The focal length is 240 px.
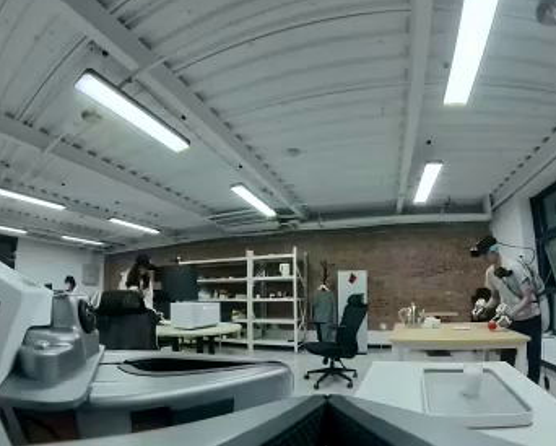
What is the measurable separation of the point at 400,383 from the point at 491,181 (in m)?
3.459

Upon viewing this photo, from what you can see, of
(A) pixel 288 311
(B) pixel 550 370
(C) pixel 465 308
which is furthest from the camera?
(A) pixel 288 311

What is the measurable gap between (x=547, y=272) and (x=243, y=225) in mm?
4938

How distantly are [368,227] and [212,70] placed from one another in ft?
10.726

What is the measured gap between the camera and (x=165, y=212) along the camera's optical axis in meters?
4.758

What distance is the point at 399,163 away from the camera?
270.6 cm

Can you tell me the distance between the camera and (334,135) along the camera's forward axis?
7.903ft

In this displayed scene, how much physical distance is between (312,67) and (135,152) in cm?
214.0

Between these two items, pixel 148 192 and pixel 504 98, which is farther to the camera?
pixel 148 192

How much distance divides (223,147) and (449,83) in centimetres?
197.6

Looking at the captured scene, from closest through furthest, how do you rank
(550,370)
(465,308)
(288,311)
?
(550,370)
(465,308)
(288,311)

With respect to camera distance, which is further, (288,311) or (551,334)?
(288,311)

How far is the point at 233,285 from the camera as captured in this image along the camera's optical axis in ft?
14.845

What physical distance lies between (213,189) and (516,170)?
412.4cm

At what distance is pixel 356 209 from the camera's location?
418.3 centimetres

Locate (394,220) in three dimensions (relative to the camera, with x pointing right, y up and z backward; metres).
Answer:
(1.829, 0.098, -3.675)

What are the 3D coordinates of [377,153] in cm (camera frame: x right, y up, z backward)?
(105.2, 79.3, -258.0)

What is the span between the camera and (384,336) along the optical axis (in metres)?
3.401

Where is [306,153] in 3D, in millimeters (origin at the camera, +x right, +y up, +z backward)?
(296, 769, -2766)

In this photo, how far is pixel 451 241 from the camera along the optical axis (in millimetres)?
3371

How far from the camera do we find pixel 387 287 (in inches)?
143.26

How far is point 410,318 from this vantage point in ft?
5.314

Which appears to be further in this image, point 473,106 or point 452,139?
point 452,139
